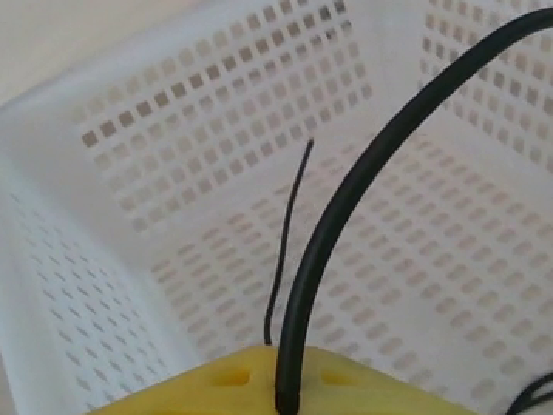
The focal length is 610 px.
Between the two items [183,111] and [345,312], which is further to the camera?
[183,111]

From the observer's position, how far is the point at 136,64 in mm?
299

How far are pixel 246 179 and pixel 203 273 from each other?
0.061m

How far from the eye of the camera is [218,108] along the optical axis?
326 millimetres

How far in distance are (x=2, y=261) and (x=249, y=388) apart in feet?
0.526

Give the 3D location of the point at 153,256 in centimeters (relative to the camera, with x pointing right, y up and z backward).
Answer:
(-6.6, -2.6, -32.9)

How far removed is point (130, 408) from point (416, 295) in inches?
8.65

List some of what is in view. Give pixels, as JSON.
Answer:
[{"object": "black cable", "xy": [407, 122]}]

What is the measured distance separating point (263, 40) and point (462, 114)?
0.384 ft

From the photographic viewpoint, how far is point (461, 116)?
0.333m

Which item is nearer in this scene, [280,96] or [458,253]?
[458,253]

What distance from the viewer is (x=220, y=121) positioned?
0.329m

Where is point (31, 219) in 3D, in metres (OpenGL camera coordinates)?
(-0.101, -0.005, -0.252)

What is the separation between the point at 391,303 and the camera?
27.9 cm

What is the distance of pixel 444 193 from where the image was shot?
1.028 feet

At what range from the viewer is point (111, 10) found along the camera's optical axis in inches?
17.08

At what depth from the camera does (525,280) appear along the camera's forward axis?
0.269 metres

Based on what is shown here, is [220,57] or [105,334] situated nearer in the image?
[105,334]
